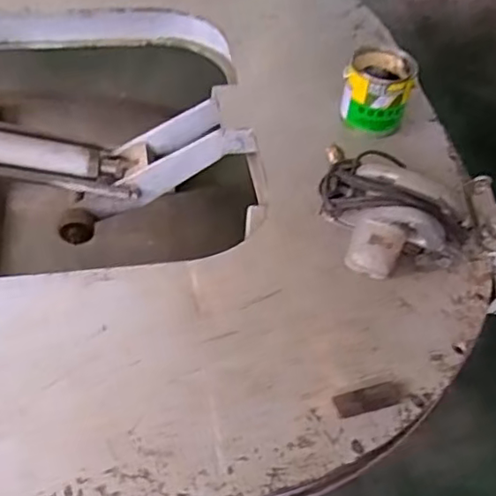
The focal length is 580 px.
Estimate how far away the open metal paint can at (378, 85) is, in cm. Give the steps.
Opposite edges: (379, 47), (379, 135)
True size ≈ 22.0 cm
Apparent size = 135 − 47 = 88 px
Depth = focal length × true size / apparent size = 580 × 22.0 / 88 = 145.0 cm
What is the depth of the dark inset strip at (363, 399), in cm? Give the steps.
Opposite edges: (335, 408), (404, 390)
True size ≈ 12.5 cm
Apparent size = √((404 − 335)² + (408 − 390)²) = 71 px
Depth = focal length × true size / apparent size = 580 × 12.5 / 71 = 102.1 cm
